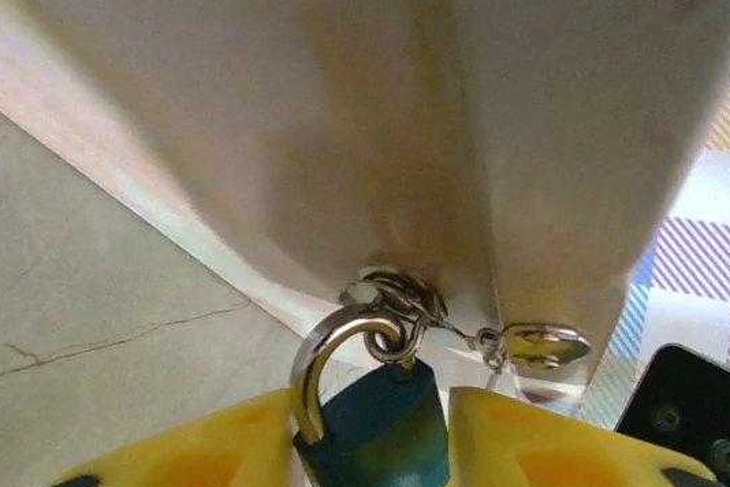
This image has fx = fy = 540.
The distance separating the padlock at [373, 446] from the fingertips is 1.0 centimeters.
